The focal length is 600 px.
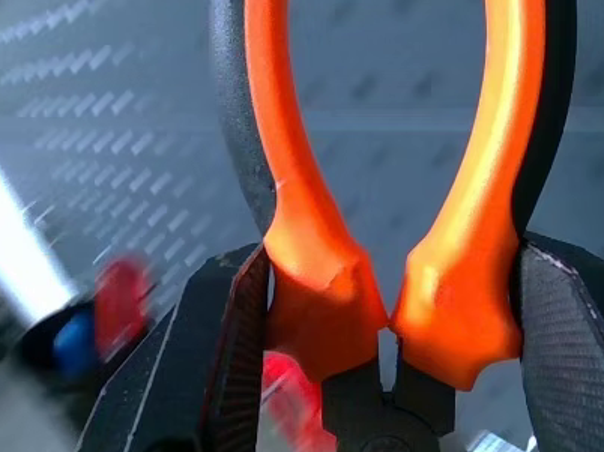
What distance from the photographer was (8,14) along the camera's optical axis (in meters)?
0.345

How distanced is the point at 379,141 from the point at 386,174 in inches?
0.52

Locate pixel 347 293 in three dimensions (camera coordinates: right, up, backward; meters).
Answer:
(0.007, -0.010, -0.088)

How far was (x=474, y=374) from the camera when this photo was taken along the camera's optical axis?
9.0 centimetres

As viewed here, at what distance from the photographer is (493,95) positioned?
3.27 inches

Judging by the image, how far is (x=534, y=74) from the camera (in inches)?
3.15

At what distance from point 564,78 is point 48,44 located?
1.051 ft

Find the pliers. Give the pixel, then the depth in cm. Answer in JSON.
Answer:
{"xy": [335, 298], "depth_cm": 8.8}

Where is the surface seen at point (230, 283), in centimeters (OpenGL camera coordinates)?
(-0.9, -0.7, -7.9)

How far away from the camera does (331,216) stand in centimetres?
8.9

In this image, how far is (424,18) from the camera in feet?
0.550

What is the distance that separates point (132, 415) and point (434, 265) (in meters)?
0.045

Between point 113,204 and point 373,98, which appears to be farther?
point 113,204

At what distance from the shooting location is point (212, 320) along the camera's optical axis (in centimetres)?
7.3

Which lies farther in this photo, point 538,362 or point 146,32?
point 146,32

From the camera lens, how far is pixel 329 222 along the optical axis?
0.289 feet

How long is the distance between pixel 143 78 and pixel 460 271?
9.53 inches

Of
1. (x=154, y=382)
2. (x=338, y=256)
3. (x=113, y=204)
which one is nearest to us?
(x=154, y=382)
